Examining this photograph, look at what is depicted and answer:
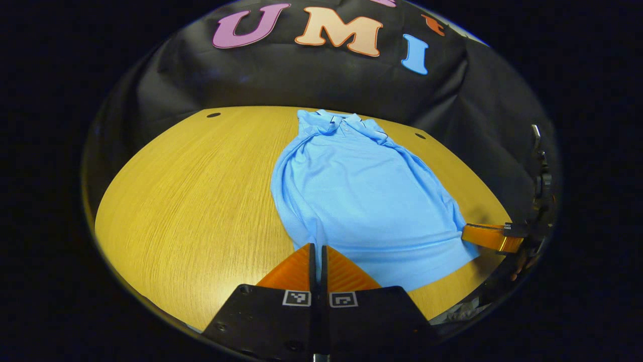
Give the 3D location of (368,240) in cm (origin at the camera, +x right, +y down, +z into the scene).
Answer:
(5.3, 7.3, 16.5)

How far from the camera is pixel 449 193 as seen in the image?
0.872 feet

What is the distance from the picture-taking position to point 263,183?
0.707 feet

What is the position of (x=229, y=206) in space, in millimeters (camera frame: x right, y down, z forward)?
(-114, 33, 173)

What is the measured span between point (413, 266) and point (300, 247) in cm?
13.1

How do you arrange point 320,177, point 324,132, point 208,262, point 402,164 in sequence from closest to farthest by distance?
point 208,262 < point 320,177 < point 402,164 < point 324,132

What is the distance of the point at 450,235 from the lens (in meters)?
0.17

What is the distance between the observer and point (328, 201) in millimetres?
204

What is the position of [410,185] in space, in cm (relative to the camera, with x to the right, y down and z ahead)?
(15.8, 0.5, 25.4)

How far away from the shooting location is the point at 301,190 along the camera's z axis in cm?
21.2

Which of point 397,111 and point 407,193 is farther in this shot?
point 397,111

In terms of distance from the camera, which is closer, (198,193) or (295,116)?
(198,193)

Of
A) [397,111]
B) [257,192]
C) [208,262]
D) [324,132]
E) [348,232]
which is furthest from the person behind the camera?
[397,111]

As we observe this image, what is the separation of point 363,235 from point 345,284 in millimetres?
95

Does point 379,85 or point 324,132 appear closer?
point 324,132

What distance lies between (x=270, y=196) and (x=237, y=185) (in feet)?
0.18

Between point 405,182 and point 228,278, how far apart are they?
300 mm

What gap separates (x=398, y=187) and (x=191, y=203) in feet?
1.03

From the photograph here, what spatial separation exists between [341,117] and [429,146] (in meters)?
0.34

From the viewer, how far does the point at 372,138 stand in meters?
0.37

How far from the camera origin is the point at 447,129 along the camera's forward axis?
59.5 cm

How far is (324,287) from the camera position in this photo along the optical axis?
0.08 meters

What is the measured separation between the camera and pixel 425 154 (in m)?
0.39
